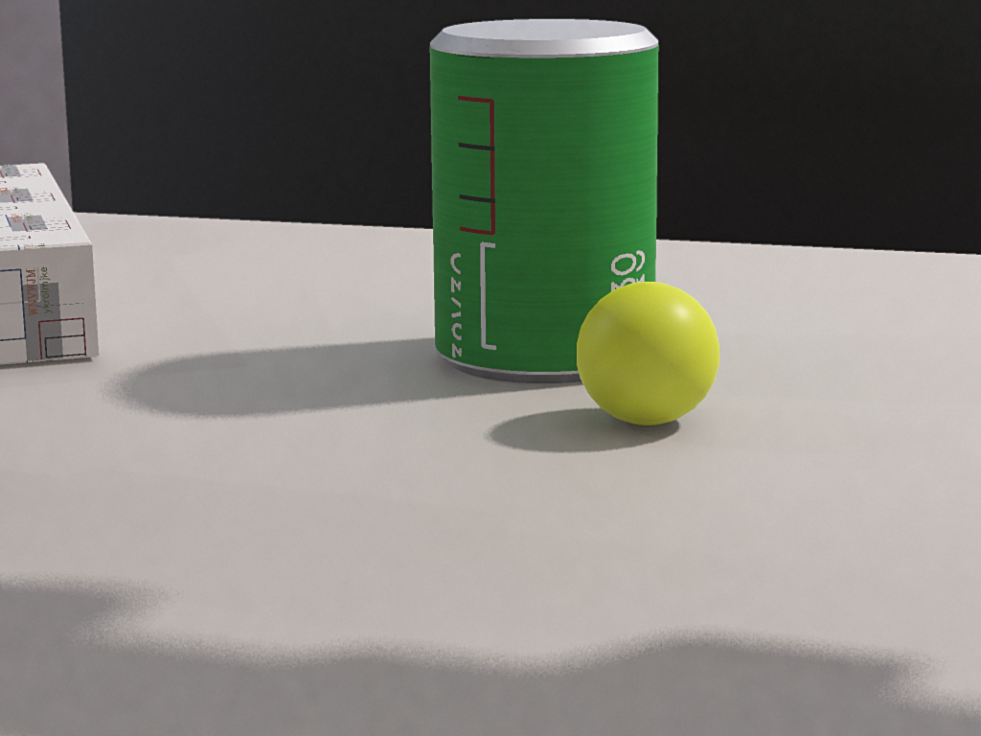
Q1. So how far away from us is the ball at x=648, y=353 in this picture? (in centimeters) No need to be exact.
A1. 59 cm

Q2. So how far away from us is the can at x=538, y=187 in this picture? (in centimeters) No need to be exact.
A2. 64 cm

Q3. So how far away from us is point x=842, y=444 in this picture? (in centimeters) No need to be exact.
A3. 60 cm

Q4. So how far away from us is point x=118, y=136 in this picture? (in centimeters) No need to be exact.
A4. 130 cm

